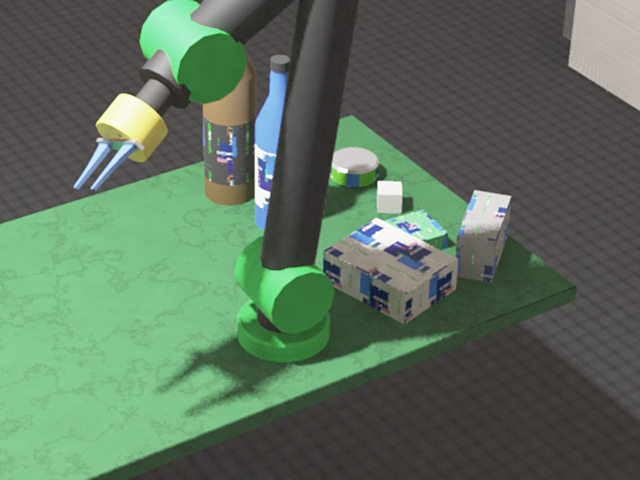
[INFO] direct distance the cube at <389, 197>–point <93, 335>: 0.57 m
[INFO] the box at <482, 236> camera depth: 2.66 m
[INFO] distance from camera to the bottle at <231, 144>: 2.80 m
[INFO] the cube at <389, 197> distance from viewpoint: 2.83 m
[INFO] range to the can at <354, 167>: 2.91 m
